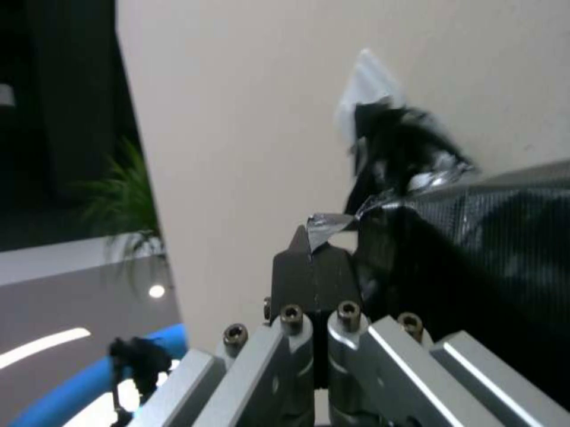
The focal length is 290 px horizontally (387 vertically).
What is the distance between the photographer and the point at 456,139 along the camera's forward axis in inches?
5.91

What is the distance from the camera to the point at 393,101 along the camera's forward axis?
6.91 inches

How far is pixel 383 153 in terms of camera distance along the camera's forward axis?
149 millimetres

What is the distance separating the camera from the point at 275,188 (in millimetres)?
300

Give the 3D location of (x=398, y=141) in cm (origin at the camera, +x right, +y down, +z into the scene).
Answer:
(5.7, -2.9, 14.6)

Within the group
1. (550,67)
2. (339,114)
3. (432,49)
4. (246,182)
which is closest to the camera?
(550,67)

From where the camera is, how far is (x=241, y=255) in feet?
1.27

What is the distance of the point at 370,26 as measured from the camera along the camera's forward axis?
0.19 metres

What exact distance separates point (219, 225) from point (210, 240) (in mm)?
51

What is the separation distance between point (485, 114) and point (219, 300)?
0.42m

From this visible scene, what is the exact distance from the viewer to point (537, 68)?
4.76 inches

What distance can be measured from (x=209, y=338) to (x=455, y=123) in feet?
1.68

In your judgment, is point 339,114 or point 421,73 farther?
point 339,114

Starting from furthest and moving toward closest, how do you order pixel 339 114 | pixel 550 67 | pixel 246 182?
pixel 246 182
pixel 339 114
pixel 550 67

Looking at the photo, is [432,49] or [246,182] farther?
[246,182]

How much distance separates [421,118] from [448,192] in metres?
0.05

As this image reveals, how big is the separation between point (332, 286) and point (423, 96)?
0.11 m

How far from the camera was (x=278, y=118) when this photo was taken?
28.3 cm

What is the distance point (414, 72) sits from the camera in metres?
0.17

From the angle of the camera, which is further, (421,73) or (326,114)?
(326,114)

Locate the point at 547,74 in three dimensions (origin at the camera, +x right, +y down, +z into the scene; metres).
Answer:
(0.109, -0.045, 0.119)

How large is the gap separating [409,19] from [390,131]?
57 mm

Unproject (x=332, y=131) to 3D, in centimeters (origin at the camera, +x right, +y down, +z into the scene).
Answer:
(3.7, -5.0, 22.5)
